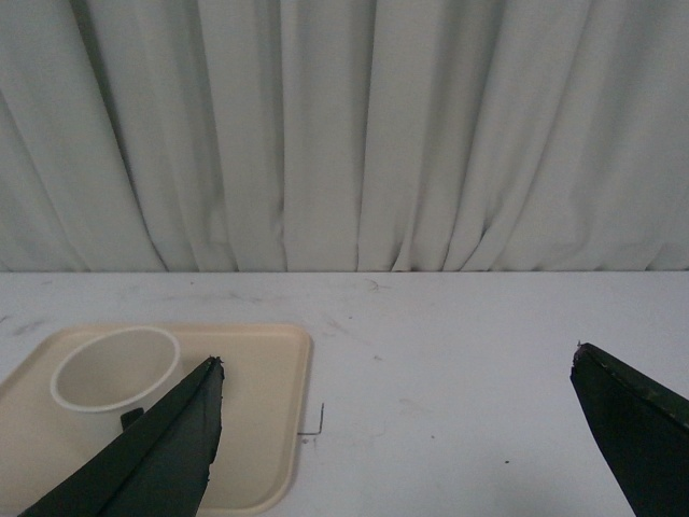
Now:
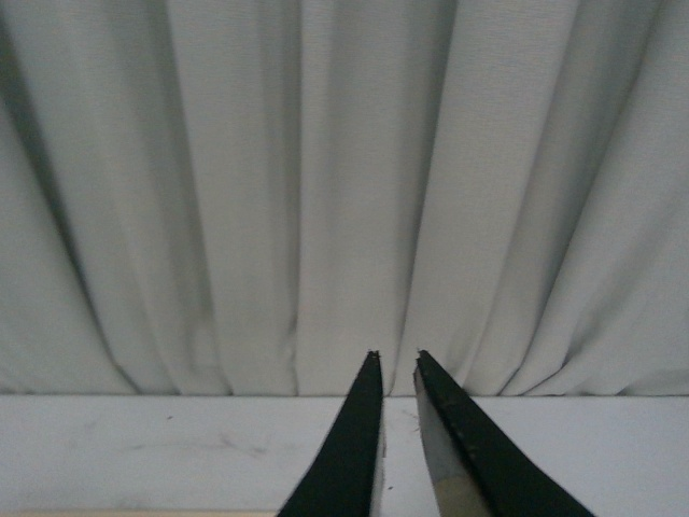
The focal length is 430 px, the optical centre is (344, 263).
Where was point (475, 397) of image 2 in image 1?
[422, 272]
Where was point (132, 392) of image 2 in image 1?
[163, 269]
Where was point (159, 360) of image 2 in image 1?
[184, 238]
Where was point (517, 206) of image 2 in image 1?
[429, 105]
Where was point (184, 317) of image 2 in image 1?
[203, 199]
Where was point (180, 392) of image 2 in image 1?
[198, 269]
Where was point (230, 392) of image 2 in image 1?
[236, 268]
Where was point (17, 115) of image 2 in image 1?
[91, 47]
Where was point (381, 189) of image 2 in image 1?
[337, 95]
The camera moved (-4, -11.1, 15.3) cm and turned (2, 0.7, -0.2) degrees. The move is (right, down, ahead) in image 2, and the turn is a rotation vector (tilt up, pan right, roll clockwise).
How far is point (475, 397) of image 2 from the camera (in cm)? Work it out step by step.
In image 1: (422, 272)
Lens distortion: small
With the camera's turn undone = (422, 272) rotated by (-2, -0.7, 0.2) degrees = (417, 287)
Parallax in y = 287 − 397 = -110 px
Pixels from centre = 287 − 263 = 24 px
Depth = (focal length × move down − pixels from centre × move ahead) / parallax = (430 × (-11.1) − 24 × 15.3) / (-110) = (-4773 − 367.2) / (-110) = -5140.2 / (-110) = 46.7 cm
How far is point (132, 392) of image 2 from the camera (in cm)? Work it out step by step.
In image 1: (163, 269)
Lens distortion: small
With the camera's turn undone = (163, 269) rotated by (-2, -0.7, 0.2) degrees = (157, 283)
Parallax in y = 283 − 392 = -109 px
Pixels from centre = 283 − 263 = 20 px
Depth = (focal length × move down − pixels from centre × move ahead) / parallax = (430 × (-11.1) − 20 × 15.3) / (-109) = (-4773 − 306) / (-109) = -5079 / (-109) = 46.6 cm
